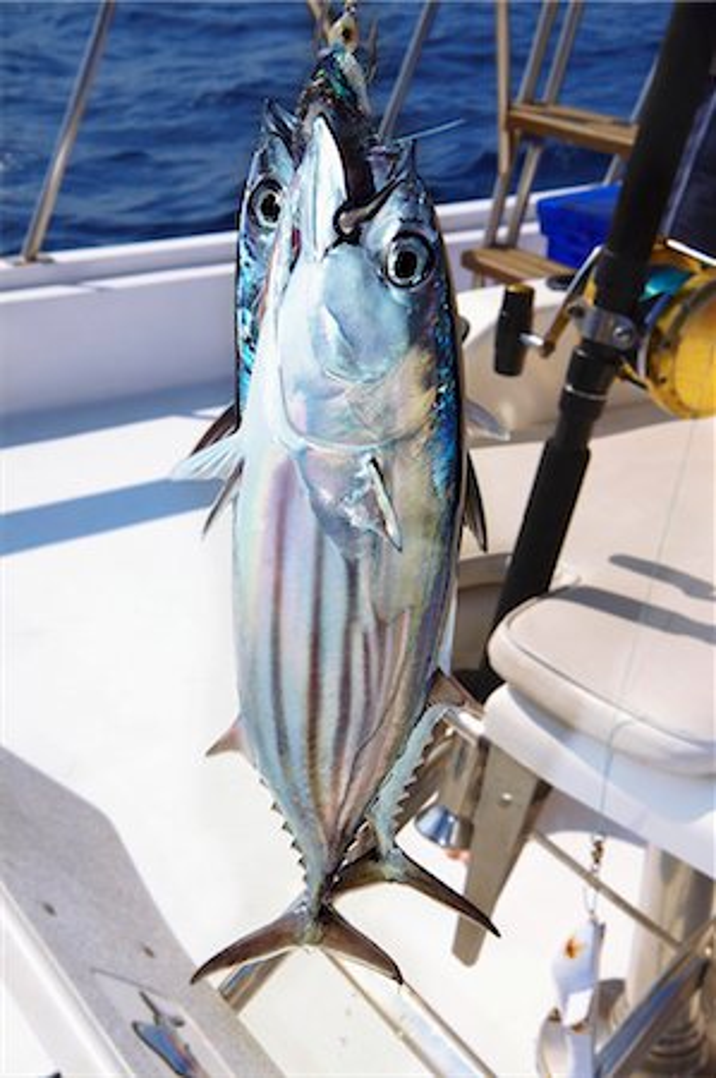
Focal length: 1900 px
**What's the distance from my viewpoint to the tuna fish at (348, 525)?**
About 105.3 cm

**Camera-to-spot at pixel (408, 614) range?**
About 107.6 cm

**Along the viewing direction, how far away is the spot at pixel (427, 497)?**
About 106.0 cm

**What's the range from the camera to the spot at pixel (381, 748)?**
About 109.9 cm

